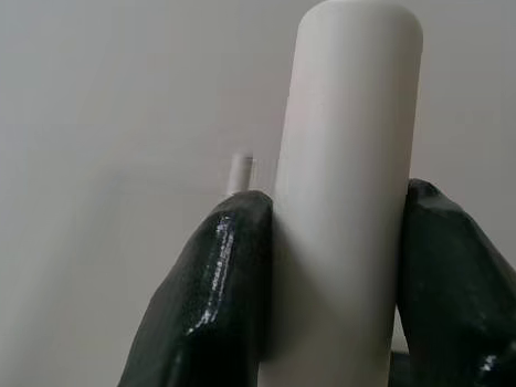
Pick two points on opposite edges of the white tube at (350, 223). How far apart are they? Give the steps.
Actual span ≈ 2.3 cm
Edges: (275, 216), (398, 228)
Span in pixels = sqrt((398 - 275)^2 + (228 - 216)^2) = 124 px
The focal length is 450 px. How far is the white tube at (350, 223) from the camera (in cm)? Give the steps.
Distance from the camera = focal length * actual span / span in pixels = 450 * 2.3 / 124 = 8.3 cm
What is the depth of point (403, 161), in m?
0.087
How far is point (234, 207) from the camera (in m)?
0.079
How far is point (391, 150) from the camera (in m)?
0.085
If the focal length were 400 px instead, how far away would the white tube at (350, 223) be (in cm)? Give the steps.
Distance from the camera = focal length * actual span / span in pixels = 400 * 2.3 / 124 = 7.4 cm
